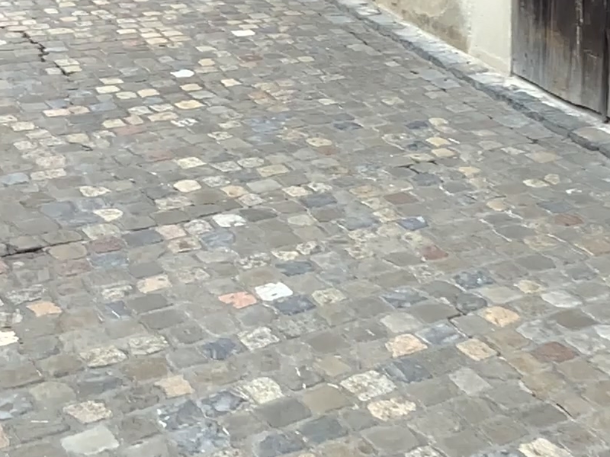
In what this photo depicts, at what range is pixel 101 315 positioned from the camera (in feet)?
10.1

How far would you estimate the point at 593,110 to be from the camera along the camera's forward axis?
4.54 meters

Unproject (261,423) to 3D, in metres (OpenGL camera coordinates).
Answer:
(-0.09, -0.41, -2.61)

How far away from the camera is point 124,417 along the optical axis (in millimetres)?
2635

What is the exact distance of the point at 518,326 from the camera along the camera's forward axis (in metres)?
3.02

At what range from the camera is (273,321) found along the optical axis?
120 inches

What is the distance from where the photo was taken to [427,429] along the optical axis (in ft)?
8.50

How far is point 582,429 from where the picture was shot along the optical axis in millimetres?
2585

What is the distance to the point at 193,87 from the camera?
4877 mm

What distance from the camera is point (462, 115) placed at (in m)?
4.64
